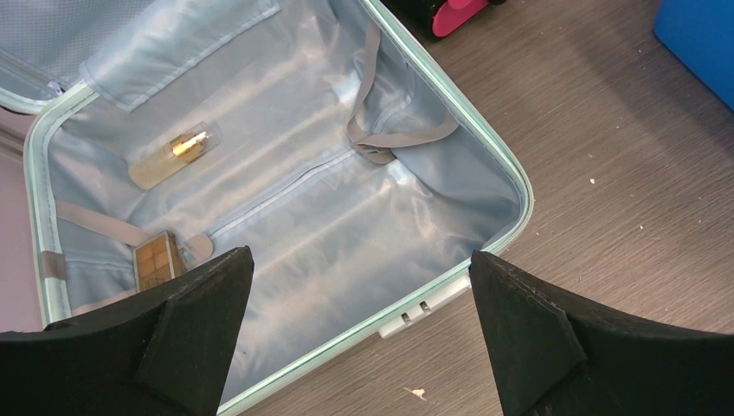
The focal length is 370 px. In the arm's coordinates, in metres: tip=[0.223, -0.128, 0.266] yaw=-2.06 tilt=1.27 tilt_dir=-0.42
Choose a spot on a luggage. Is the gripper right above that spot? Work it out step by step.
Luggage: at (332, 164)
Going straight down, the gripper lands at: (405, 303)
Gap right in the picture ≈ -0.095 m
Gap up in the picture ≈ 0.182 m
Picture right, in the arm's axes = (cos(yaw), sin(yaw)) = (cos(-2.06), sin(-2.06)) = (-0.470, -0.883)
Picture up, in the arm's axes = (-sin(yaw), cos(yaw)) = (0.883, -0.470)
Move = gap right × picture right + gap up × picture up = -0.095 × (-0.470, -0.883) + 0.182 × (0.883, -0.470) = (0.205, -0.002) m
New position = tip + move = (0.223, -0.128) + (0.205, -0.002) = (0.428, -0.130) m
Distance to move = √(0.205² + (-0.002)²) = 0.205 m
Lined up (within 0.02 m)? 0.205 ≥ 0.02, so no
